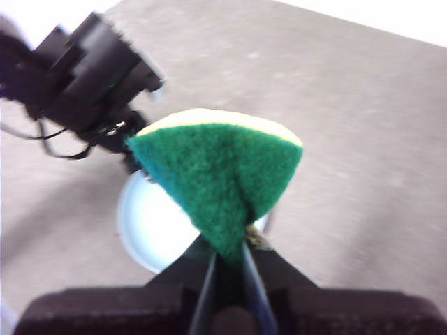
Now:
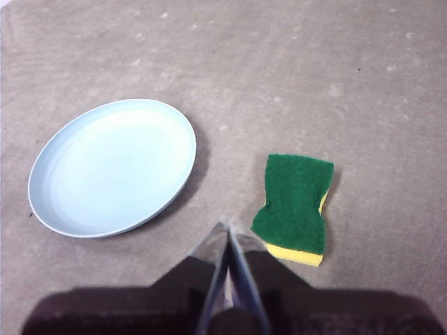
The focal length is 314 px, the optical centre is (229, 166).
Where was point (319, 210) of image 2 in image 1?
hidden
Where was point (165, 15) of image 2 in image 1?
[252, 55]
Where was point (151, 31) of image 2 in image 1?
[238, 71]
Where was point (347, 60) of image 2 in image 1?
[417, 150]
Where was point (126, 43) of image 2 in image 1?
[214, 79]
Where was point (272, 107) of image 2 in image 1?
[337, 182]
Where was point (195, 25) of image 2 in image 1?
[279, 74]
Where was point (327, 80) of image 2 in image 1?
[394, 167]
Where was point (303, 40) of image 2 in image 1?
[379, 116]
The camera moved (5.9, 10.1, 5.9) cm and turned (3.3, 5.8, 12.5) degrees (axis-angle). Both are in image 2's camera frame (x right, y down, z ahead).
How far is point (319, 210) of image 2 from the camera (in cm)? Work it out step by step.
Match in image 1: hidden, so can't triangulate
Depth: about 30.4 cm
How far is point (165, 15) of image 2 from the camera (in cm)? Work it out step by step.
Match in image 1: (252, 55)
Lens distortion: small
Without the rotation = (252, 55) rotated by (-3.3, -5.8, -12.5) degrees = (198, 76)
Shift in y = 76 - 15 = 61 px
Pixels from centre = 76 - 166 = -90 px
Depth = (focal length * move down - pixels from centre * move ahead) / shift = (314 * 10.1 - (-90) * 5.9) / 61 = (3171.4 - (-531)) / 61 = 3702.4 / 61 = 60.7 cm
